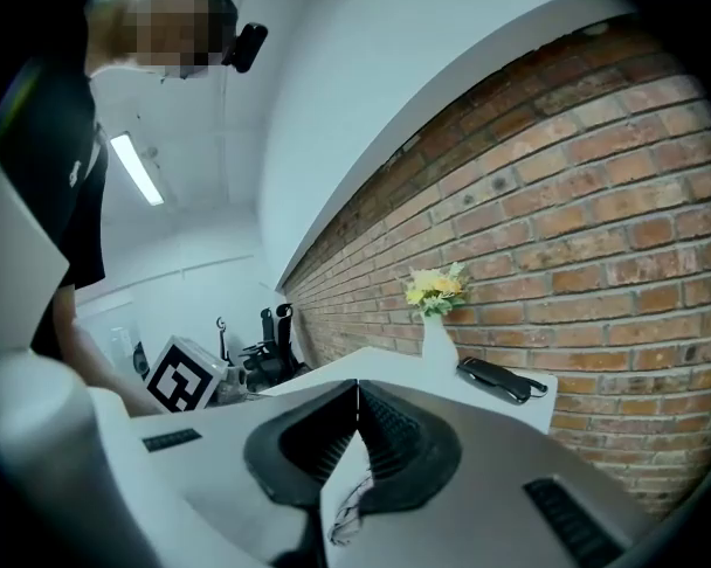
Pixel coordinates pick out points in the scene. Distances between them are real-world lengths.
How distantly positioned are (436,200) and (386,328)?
520 mm

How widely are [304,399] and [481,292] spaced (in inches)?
17.51

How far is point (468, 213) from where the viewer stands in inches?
14.20

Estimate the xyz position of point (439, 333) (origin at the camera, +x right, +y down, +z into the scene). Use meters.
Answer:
(0.216, 0.129, 0.421)

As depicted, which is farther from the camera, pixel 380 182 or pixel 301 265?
pixel 301 265

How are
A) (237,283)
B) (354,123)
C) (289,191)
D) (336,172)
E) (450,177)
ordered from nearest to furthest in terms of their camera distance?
(450,177)
(354,123)
(336,172)
(289,191)
(237,283)

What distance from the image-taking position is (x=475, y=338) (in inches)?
15.86

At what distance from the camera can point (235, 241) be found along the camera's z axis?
2.51 meters

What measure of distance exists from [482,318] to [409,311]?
0.815ft

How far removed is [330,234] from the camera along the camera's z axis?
37.95 inches

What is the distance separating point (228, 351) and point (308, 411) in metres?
2.99

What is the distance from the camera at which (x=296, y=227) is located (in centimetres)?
100.4

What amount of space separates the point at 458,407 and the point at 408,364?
56.3 cm

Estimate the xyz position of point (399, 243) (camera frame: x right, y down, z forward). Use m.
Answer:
(0.146, -0.135, 0.570)

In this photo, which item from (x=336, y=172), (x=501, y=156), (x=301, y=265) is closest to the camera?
(x=501, y=156)

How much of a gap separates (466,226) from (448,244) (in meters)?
0.07

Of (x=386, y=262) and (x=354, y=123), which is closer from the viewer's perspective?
(x=354, y=123)

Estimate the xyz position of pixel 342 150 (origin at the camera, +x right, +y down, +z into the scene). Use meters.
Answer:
(-0.046, -0.429, 0.489)

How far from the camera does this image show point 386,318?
707 millimetres

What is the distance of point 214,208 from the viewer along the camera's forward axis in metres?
2.35

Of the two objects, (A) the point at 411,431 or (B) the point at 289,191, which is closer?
(A) the point at 411,431

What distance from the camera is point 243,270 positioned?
8.327ft

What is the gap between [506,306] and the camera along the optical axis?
324mm
